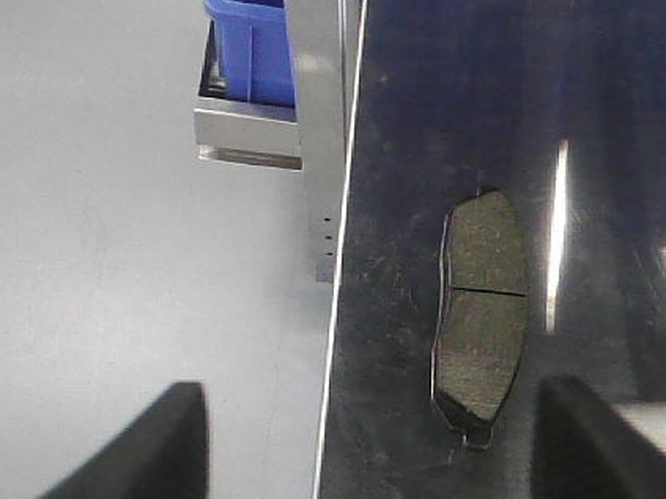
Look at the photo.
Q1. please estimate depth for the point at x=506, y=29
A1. Estimated at 38.3cm.

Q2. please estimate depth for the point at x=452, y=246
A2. Estimated at 32.3cm.

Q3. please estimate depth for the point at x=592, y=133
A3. Estimated at 35.3cm.

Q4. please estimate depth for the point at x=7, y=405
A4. Estimated at 108.4cm.

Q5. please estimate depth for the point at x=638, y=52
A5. Estimated at 37.4cm.

